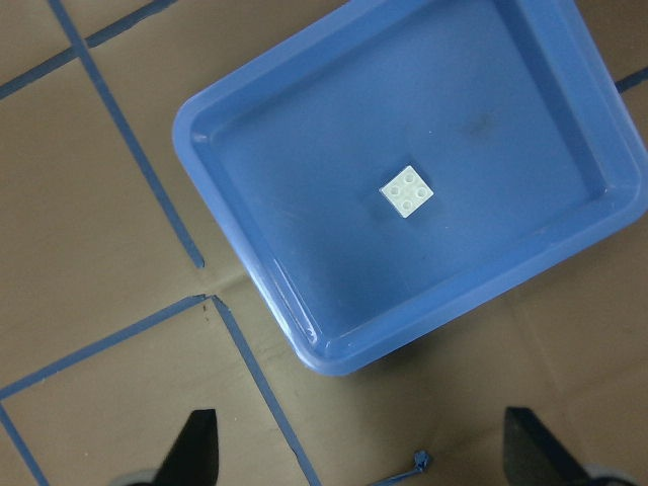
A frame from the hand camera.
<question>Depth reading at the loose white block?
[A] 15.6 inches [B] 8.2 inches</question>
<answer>A</answer>
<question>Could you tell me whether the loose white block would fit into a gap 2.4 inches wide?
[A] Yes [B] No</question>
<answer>A</answer>
